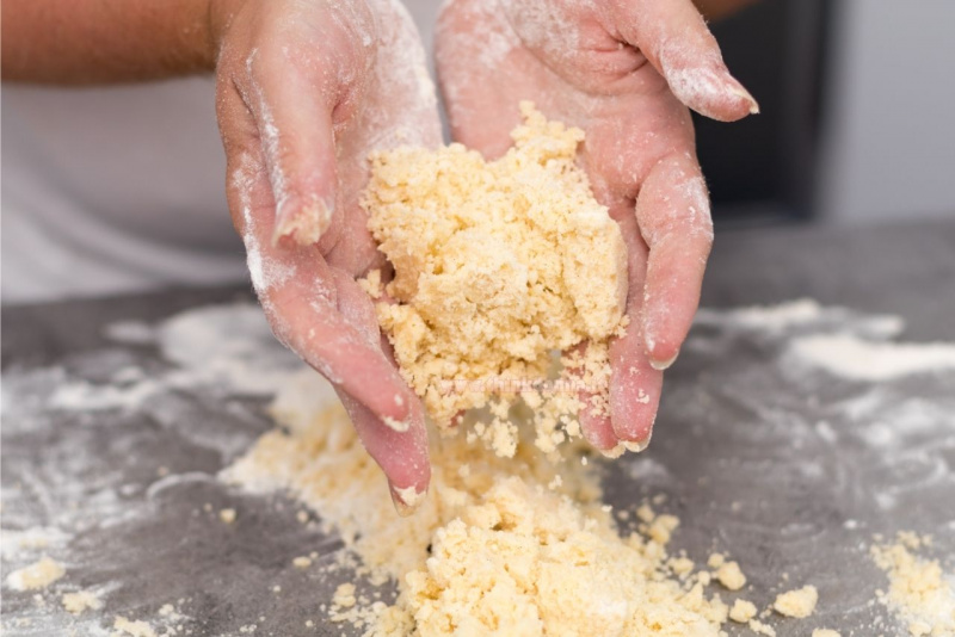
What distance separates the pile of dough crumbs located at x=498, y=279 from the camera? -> I'd estimate 17 inches.
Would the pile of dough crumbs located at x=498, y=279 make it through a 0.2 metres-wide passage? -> Yes.
